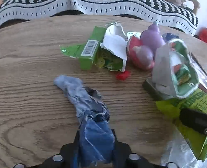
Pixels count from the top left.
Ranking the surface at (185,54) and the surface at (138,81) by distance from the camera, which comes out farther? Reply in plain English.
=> Between the surface at (185,54) and the surface at (138,81), the one lying at greater depth is the surface at (138,81).
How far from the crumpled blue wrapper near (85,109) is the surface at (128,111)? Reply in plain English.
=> A string stretched from the surface at (128,111) to the crumpled blue wrapper near (85,109) would measure 5.7 cm.
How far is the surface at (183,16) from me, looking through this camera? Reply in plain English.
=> Measured from the camera, the surface at (183,16) is 76.4 cm away.
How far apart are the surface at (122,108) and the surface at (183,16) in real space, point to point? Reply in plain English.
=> The distance separating the surface at (122,108) and the surface at (183,16) is roughly 105.7 cm.
